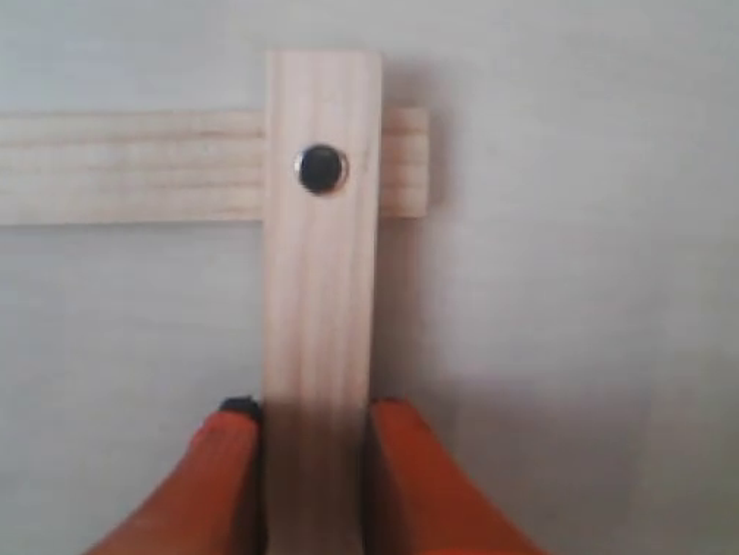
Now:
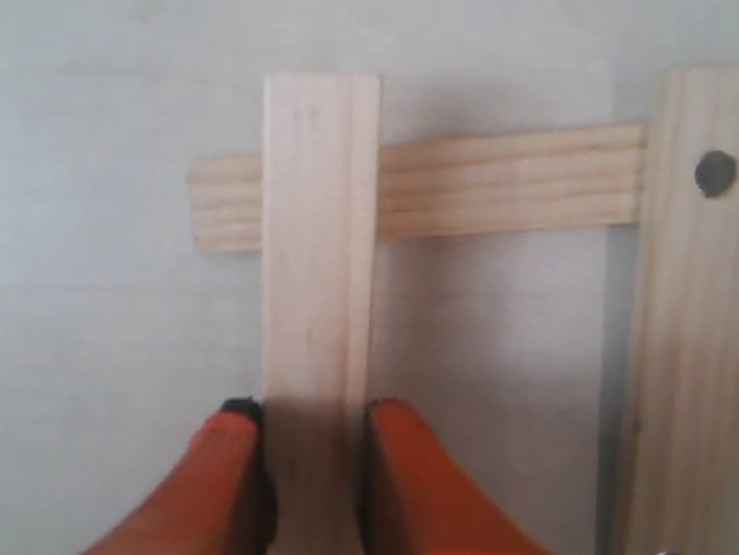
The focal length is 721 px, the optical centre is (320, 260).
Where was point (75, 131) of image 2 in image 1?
out of view
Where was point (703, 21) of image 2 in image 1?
out of view
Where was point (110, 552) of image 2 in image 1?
on the gripper
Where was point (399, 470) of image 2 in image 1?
on the gripper
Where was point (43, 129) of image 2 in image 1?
out of view
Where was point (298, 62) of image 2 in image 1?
out of view
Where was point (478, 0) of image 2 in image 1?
out of view
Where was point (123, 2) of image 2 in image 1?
out of view
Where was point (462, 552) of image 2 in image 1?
on the gripper
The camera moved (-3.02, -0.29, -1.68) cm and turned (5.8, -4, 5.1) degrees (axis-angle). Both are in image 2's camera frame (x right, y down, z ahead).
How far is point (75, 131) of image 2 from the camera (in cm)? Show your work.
In image 1: out of view, so can't triangulate
Depth ≈ 14.2 cm
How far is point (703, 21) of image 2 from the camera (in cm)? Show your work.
In image 1: out of view, so can't triangulate
Depth ≈ 13.8 cm
